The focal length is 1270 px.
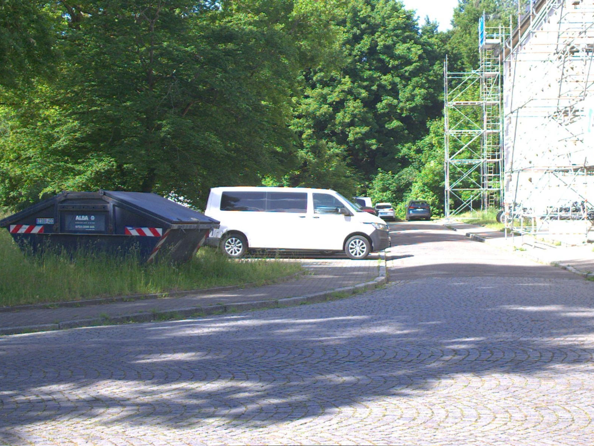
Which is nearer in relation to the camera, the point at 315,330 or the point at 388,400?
the point at 388,400

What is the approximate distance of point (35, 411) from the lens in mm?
9153

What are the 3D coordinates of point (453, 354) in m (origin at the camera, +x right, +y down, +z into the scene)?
(1.50, 1.24, 12.16)

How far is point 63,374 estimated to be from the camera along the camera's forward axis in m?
10.9

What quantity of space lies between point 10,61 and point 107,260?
17147 millimetres

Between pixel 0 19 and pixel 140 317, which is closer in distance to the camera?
pixel 140 317

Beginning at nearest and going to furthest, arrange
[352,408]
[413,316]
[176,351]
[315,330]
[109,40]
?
[352,408], [176,351], [315,330], [413,316], [109,40]

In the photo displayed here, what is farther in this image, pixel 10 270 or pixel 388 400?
pixel 10 270

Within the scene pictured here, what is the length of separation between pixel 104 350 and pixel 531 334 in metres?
4.72

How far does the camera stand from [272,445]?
7.91 metres

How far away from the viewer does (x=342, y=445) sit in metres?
7.92

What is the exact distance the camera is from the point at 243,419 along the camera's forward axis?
8.87 meters

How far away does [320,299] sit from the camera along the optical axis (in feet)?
68.9

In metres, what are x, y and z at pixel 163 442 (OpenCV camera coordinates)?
(-0.84, 1.38, 8.05)

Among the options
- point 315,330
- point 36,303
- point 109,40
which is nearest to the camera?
point 315,330

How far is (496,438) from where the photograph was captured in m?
8.07

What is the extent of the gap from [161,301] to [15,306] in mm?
2318

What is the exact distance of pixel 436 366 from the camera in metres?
11.4

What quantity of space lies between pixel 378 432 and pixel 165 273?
13.1 meters

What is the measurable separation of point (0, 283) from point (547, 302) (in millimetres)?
8217

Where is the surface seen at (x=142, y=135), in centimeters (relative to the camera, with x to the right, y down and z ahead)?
(-687, -385, 5646)

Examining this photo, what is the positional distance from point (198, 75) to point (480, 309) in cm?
3656

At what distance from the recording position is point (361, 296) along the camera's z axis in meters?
21.5
